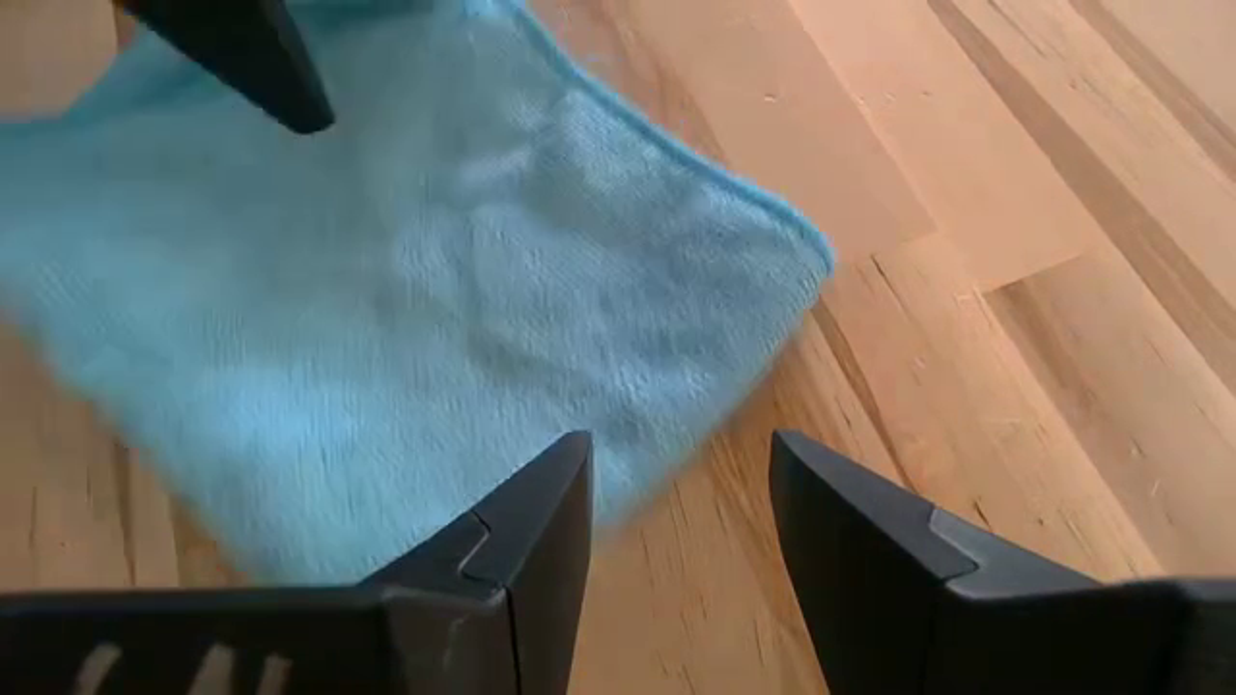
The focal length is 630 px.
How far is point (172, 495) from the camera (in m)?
0.160
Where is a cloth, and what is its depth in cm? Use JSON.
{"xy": [344, 307], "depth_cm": 17.8}
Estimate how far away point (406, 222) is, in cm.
18.8
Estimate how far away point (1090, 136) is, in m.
0.193
